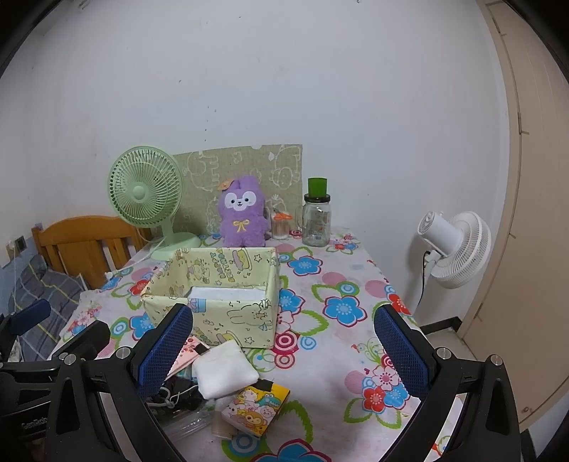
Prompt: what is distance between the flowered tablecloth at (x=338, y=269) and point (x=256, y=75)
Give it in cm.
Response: 61.0 centimetres

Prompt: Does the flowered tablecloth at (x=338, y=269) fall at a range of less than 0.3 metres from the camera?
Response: nope

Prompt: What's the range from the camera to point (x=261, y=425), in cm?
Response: 16.9 centimetres

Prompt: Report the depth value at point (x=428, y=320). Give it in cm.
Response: 100.1 centimetres

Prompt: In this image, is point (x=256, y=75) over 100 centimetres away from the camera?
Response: nope

